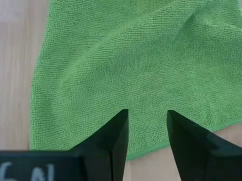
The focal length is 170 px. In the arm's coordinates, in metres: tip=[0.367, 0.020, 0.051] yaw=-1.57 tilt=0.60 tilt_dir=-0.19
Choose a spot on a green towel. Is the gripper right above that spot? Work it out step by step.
Green towel: pixel (165, 65)
Where the gripper would land: (138, 121)
Error right in the picture ≈ 0.029 m
Error up in the picture ≈ 0.060 m
Picture right, in the arm's axes = (cos(yaw), sin(yaw)) = (cos(-1.57), sin(-1.57)) = (0.001, -1.000)
Picture up, in the arm's axes = (-sin(yaw), cos(yaw)) = (1.000, 0.001)
Move = error right × picture right + error up × picture up = 0.029 × (0.001, -1.000) + 0.060 × (1.000, 0.001) = (0.060, -0.029) m
Goal = tip + move = (0.367, 0.020) + (0.060, -0.029) = (0.427, -0.009) m
Length of the move = √(0.060² + (-0.029)²) = 0.067 m
Lined up (within 0.02 m)? 0.067 ≥ 0.02, so no
